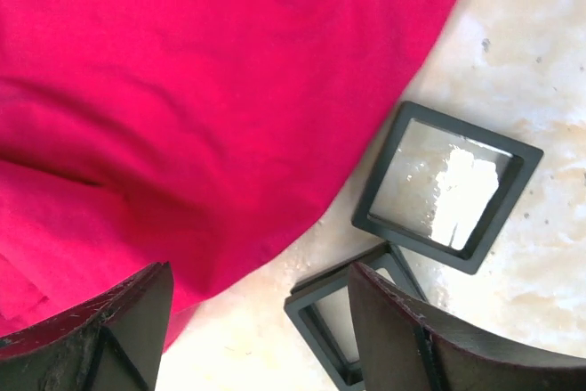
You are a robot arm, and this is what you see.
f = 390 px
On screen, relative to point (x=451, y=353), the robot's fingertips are higher.
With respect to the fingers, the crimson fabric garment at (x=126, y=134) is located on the left.
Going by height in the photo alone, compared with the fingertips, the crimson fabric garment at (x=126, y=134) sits higher.
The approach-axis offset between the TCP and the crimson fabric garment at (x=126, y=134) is 12.0 cm.
